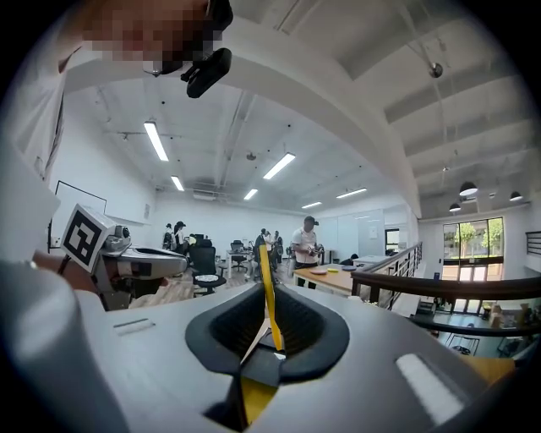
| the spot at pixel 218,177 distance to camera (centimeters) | 437 |
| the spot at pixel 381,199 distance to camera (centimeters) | 384 |
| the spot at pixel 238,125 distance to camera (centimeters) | 238 |
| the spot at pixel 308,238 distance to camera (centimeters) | 226 |
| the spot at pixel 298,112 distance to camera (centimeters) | 81 |
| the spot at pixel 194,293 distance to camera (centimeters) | 216 |
